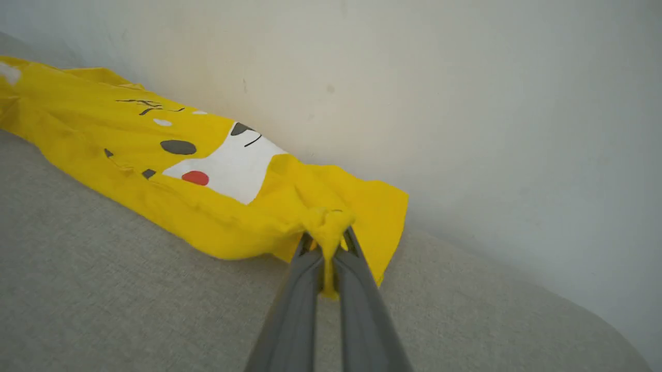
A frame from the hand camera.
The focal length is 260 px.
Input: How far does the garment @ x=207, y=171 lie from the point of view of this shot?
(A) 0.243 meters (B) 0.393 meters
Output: (A) 0.243 meters
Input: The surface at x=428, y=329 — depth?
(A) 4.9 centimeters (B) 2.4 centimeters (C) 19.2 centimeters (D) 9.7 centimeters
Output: (C) 19.2 centimeters
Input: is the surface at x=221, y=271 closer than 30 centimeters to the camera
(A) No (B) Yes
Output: (B) Yes
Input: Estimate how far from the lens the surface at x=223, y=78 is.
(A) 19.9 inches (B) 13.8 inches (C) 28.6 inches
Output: (B) 13.8 inches
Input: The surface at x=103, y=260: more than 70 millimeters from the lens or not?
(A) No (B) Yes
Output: (B) Yes
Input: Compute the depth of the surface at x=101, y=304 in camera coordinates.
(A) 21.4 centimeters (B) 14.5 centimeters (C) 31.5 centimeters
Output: (B) 14.5 centimeters
